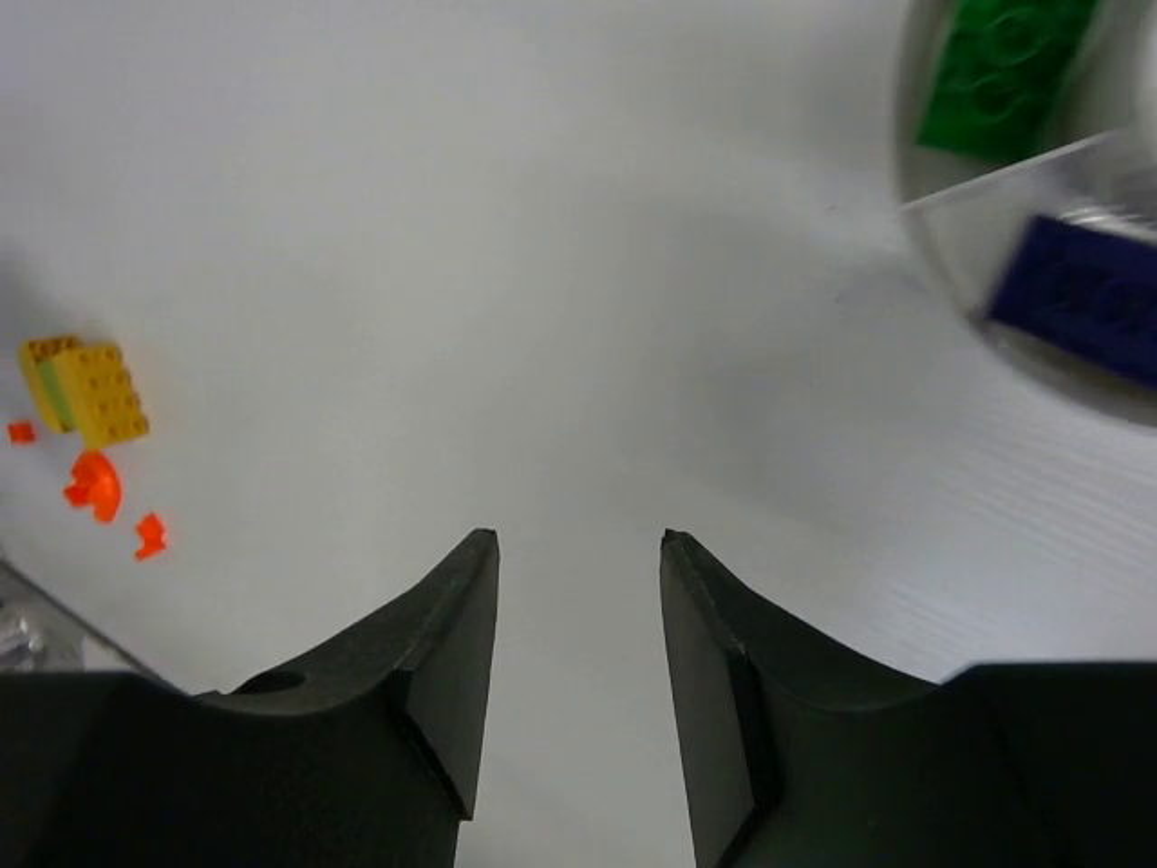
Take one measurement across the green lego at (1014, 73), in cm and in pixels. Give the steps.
Real size ≈ 3.3 cm
Endpoints: (944, 50), (1062, 90)
Size in pixels = √((1062 − 944)² + (90 − 50)²) = 125 px
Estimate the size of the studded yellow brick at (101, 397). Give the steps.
Real size ≈ 6.3 cm
Endpoints: (81, 347), (119, 441)
Size in pixels = √((119 − 81)² + (441 − 347)²) = 101 px
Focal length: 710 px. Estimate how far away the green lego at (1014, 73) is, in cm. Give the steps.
Depth = focal length × real size ÷ size in pixels = 710 × 3.3 ÷ 125 = 18.7 cm
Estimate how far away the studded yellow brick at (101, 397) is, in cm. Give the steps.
Depth = focal length × real size ÷ size in pixels = 710 × 6.3 ÷ 101 = 44.3 cm
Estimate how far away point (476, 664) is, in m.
0.118
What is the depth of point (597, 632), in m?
0.351
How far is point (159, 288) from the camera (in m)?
0.426
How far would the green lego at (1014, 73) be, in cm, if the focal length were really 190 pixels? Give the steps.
Depth = focal length × real size ÷ size in pixels = 190 × 3.3 ÷ 125 = 5.0 cm
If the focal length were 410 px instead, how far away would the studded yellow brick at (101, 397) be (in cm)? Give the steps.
Depth = focal length × real size ÷ size in pixels = 410 × 6.3 ÷ 101 = 25.6 cm
